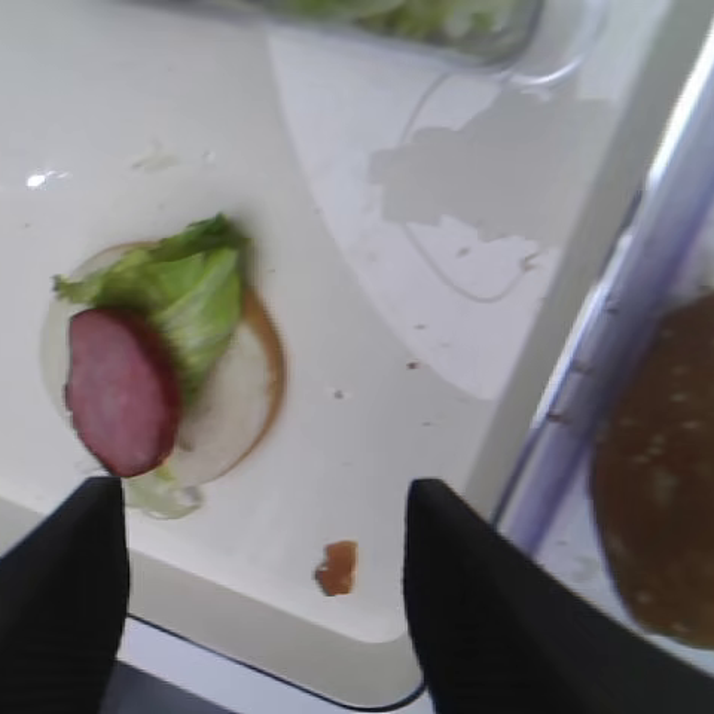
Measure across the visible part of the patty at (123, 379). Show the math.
Actual size ≈ 5.6 cm
Opposite edges: (123, 316), (123, 476)
Size in pixels = 476 - 316 = 160 px
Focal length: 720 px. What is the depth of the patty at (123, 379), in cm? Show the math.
Depth = focal length × actual size / size in pixels = 720 × 5.6 / 160 = 25.2 cm
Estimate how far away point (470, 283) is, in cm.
22.9
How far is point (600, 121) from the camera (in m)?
0.201
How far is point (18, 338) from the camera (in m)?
0.295
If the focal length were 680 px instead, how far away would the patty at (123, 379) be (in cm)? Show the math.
Depth = focal length × actual size / size in pixels = 680 × 5.6 / 160 = 23.8 cm
